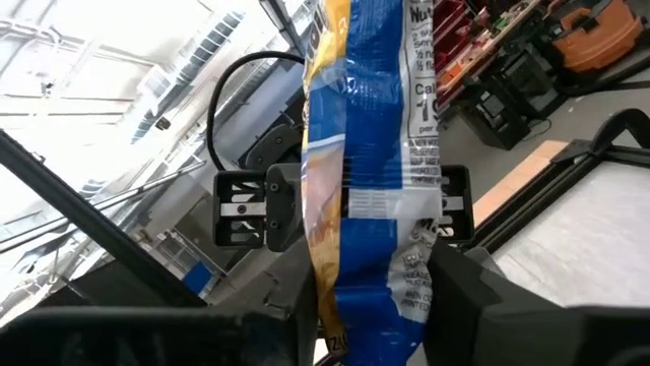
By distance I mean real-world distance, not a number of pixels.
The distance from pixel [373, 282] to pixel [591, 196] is 0.582 m.
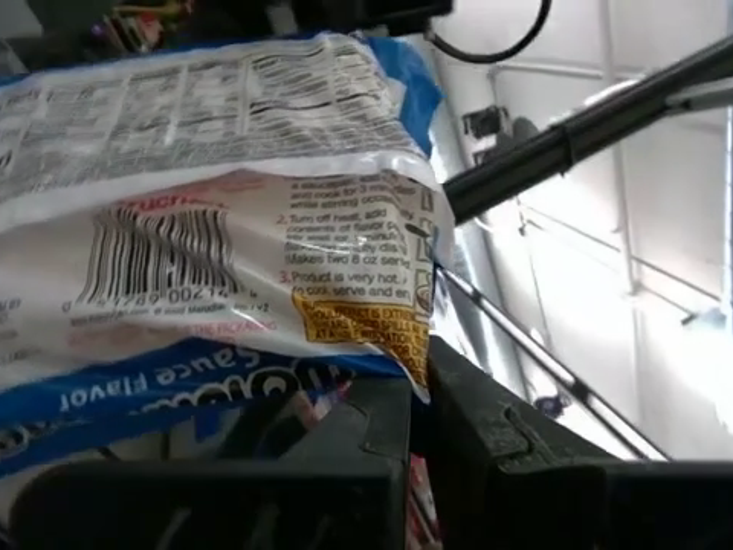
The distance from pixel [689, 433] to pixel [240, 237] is 3.659 m.
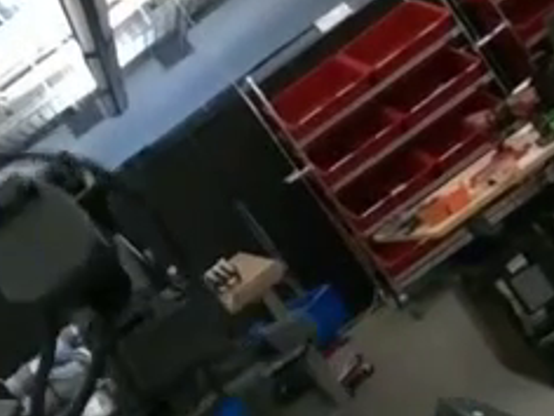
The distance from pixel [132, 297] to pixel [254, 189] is 3.880 m.
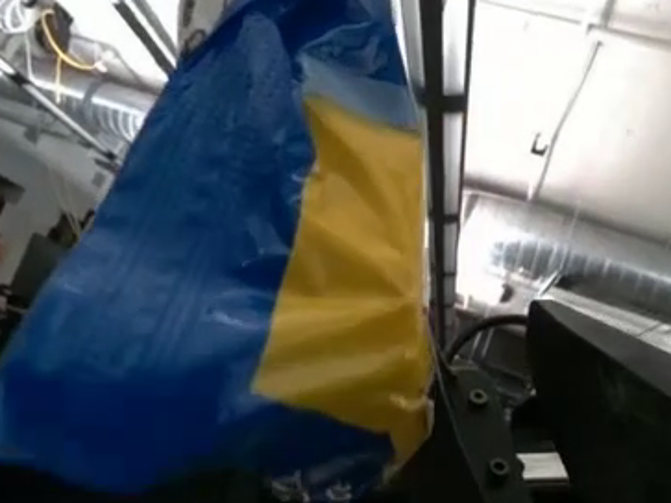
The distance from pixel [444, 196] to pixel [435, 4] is 1.386 m.
